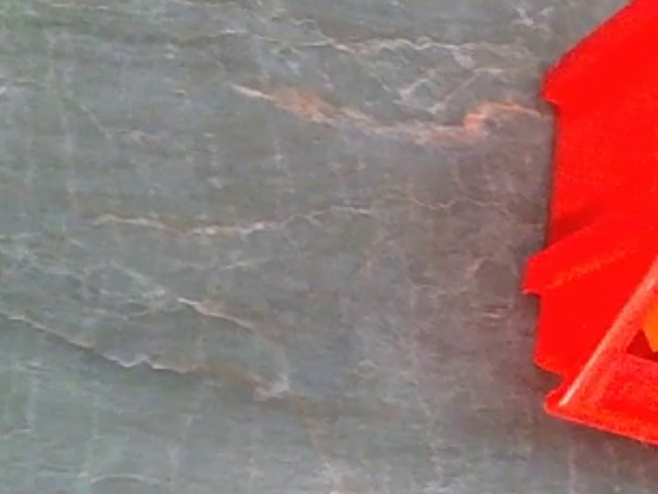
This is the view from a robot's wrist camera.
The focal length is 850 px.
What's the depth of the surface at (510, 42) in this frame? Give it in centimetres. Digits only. 36.2
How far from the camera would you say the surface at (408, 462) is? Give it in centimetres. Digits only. 27.1
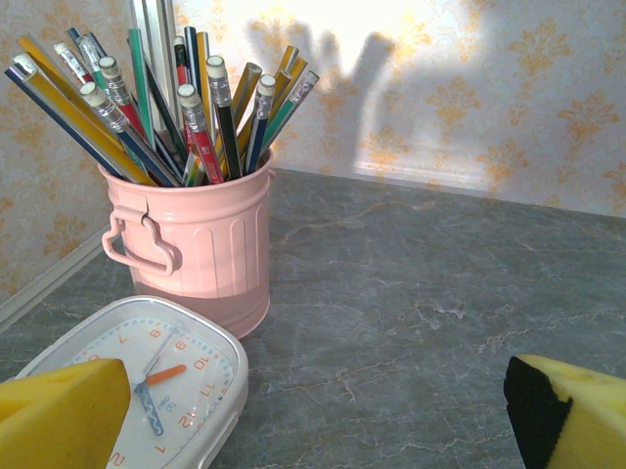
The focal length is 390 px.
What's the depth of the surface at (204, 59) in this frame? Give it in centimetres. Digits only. 24.1
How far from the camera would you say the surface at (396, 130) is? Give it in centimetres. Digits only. 47.1
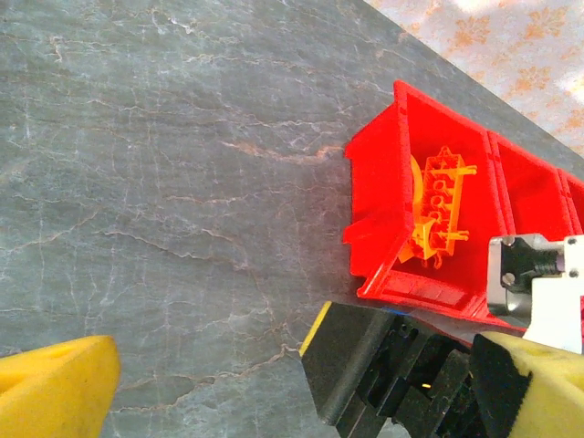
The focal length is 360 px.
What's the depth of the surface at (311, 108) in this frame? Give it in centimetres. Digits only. 35.9
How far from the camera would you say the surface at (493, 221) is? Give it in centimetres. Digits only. 31.2
